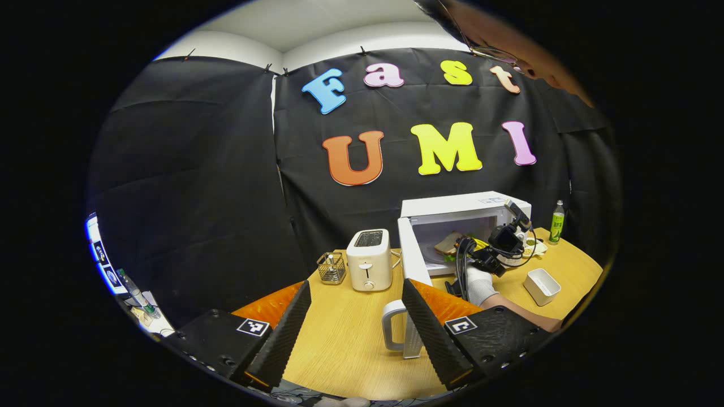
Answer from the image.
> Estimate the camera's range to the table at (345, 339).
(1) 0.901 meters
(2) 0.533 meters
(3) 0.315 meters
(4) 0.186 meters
(3) 0.315 meters
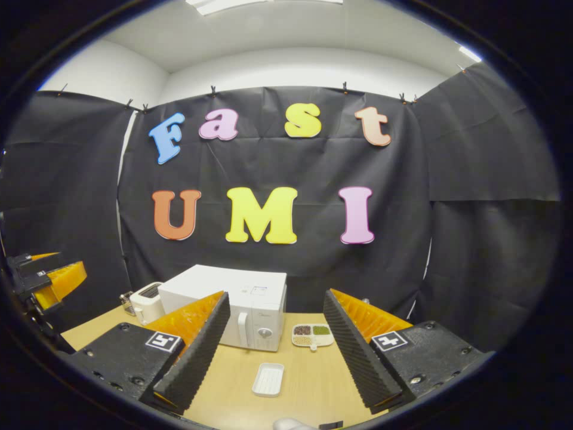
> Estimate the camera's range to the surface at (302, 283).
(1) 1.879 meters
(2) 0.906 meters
(2) 0.906 meters
